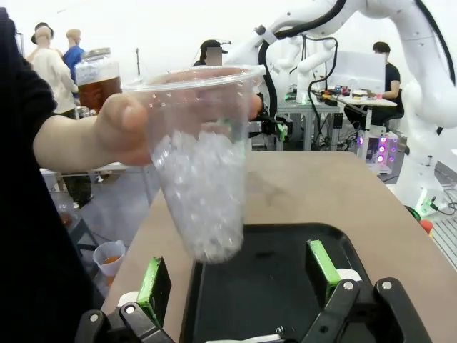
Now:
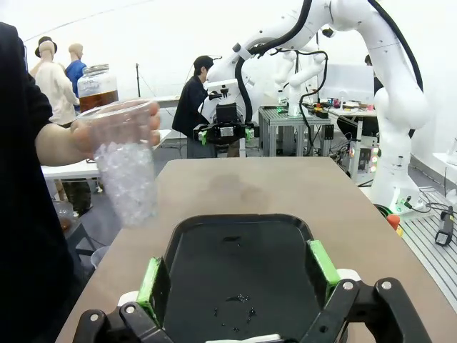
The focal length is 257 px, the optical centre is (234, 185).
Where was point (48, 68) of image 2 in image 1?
[45, 55]
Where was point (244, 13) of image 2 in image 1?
out of view
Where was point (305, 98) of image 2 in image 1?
[313, 85]
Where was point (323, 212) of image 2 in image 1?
[358, 219]
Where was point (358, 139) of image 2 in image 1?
[366, 129]
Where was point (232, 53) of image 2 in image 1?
[255, 36]
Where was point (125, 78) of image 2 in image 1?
[125, 64]
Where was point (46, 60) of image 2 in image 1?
[42, 46]
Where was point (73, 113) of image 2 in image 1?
[72, 101]
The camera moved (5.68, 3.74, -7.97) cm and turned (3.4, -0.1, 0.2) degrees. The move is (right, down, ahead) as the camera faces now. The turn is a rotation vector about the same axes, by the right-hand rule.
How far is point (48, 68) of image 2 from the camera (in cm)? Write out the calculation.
In image 1: (45, 55)
Lens distortion: too large to triangulate
Estimated depth ≈ 158.0 cm
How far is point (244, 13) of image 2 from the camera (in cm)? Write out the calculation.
In image 1: out of view, so can't triangulate
Estimated depth ≈ 352.4 cm
